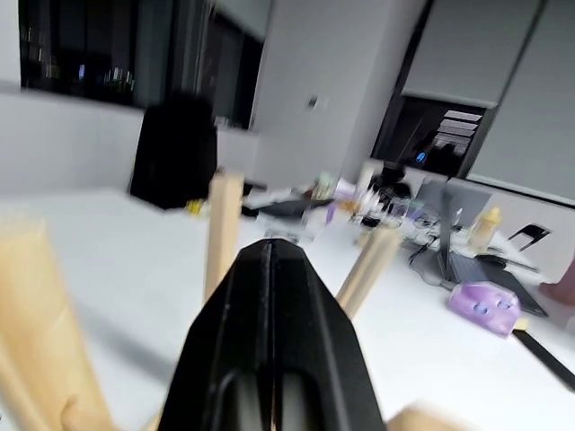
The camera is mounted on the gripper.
**Question:** Estimate the true distance between point 561,383 and point 267,232.
A. 13.8 in
B. 7.0 in
C. 27.1 in
D. 3.5 in
**Answer:** C. 27.1 in

**Question:** Say which is nearer to the lens: point 276,241 or point 444,345.
A. point 276,241
B. point 444,345
**Answer:** A. point 276,241

**Question:** Let me know the depth of point 555,399.
A. 16.5 in
B. 8.4 in
C. 32.2 in
**Answer:** A. 16.5 in

**Question:** Range to point 297,194?
A. 14.5 in
B. 54.1 in
C. 34.9 in
D. 22.5 in
**Answer:** B. 54.1 in

